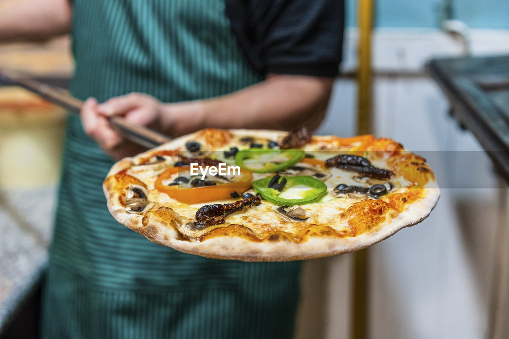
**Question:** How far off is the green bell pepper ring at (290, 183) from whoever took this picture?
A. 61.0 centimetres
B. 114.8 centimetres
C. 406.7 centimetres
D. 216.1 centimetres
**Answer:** A.

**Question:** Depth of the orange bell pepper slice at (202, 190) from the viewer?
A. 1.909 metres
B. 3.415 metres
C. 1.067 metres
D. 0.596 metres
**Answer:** D.

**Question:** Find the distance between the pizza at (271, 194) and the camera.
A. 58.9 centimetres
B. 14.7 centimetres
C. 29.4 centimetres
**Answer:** A.

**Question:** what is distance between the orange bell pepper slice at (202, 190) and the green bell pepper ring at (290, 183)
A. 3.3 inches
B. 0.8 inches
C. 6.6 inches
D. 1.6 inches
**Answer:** A.

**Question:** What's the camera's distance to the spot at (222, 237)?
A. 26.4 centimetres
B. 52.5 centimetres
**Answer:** B.

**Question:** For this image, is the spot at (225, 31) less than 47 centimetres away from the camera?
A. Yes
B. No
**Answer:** B.

